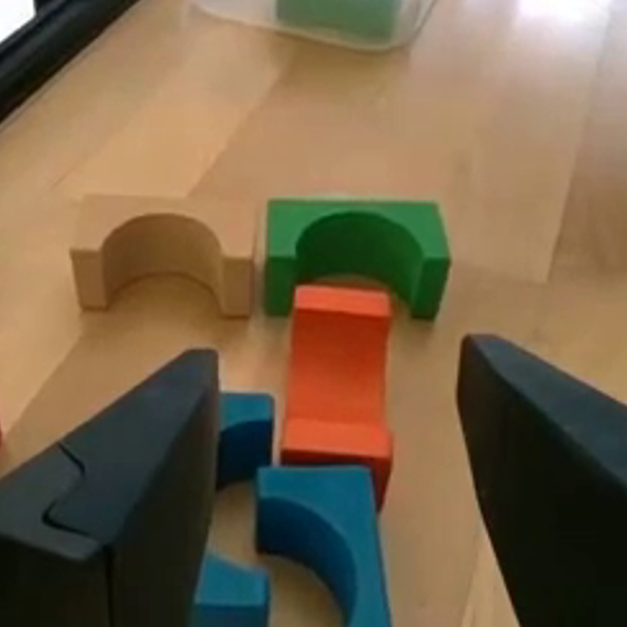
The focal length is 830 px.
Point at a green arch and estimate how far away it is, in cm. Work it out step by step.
Pixel: (355, 247)
Edge pixels: (266, 256), (448, 261)
Size in pixels = √((448 - 266)² + (261 - 256)²) = 182 px
Physical size ≈ 6.0 cm
Distance from the camera = focal length · physical size / size in pixels = 830 · 6.0 / 182 = 27.4 cm
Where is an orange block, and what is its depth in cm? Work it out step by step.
Pixel: (335, 376)
Edge pixels: (286, 391), (386, 391)
Size in pixels = 386 - 286 = 100 px
Physical size ≈ 3.0 cm
Distance from the camera = focal length · physical size / size in pixels = 830 · 3.0 / 100 = 24.9 cm
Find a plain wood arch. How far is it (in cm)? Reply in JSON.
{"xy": [163, 258], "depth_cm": 30.2}
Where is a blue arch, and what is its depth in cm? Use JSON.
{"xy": [319, 551], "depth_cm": 21.7}
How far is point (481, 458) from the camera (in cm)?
9.4
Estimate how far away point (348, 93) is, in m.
0.395
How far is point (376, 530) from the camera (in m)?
0.206
